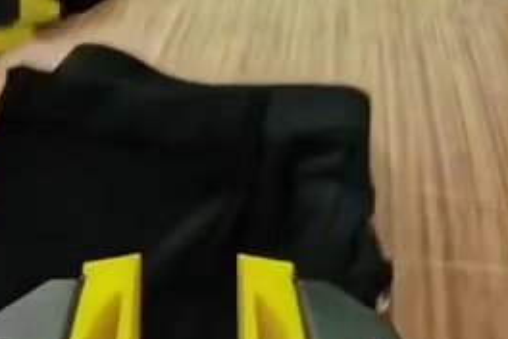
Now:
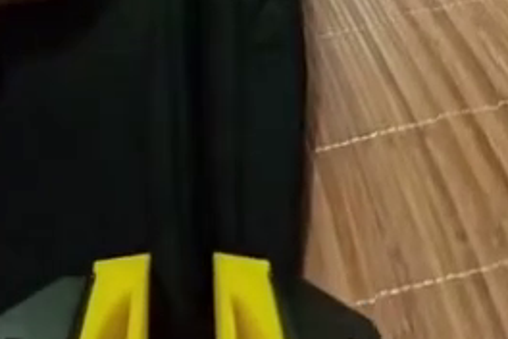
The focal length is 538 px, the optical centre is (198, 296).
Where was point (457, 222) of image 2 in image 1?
out of view
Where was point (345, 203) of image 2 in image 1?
out of view
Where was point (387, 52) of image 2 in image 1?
out of view
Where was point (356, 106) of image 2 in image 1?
out of view
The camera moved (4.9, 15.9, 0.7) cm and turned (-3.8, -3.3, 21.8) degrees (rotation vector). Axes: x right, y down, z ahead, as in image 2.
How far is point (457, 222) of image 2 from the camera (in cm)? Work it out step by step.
Same point in image 1: out of view, so can't triangulate
Depth by eye ≈ 17.7 cm
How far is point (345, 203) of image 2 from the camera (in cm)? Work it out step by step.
Same point in image 1: out of view, so can't triangulate
Depth by eye ≈ 19.6 cm
